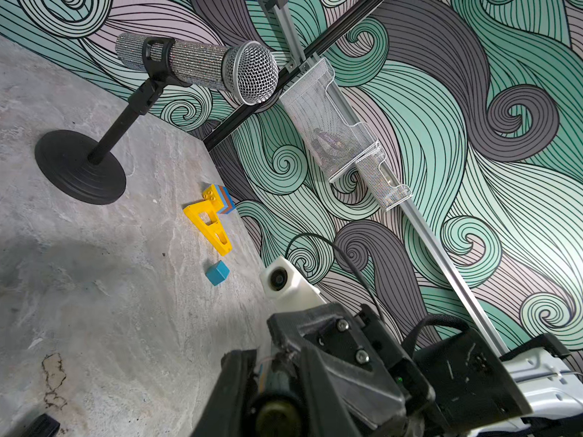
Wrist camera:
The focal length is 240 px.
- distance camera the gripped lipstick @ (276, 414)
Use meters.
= 0.064
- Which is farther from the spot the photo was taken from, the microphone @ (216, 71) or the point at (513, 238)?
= point at (513, 238)
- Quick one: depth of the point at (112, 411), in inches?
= 9.0
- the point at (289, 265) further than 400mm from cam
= no
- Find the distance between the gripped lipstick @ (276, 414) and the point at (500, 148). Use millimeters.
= 761
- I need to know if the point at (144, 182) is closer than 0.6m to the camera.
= yes
